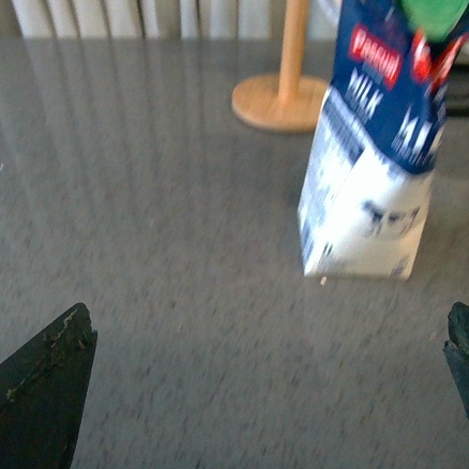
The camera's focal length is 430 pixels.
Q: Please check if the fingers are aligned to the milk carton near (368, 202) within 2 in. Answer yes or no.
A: No
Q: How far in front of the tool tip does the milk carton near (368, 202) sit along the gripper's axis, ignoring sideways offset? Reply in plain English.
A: Counting only the direction the gripper points, the milk carton near (368, 202) is ahead of the jaw tips by 0.129 m.
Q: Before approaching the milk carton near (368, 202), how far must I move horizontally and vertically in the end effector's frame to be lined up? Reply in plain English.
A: The sideways and vertical offset from the gripper's axis to the milk carton near (368, 202) is 0.071 m to the right and 0.040 m down.
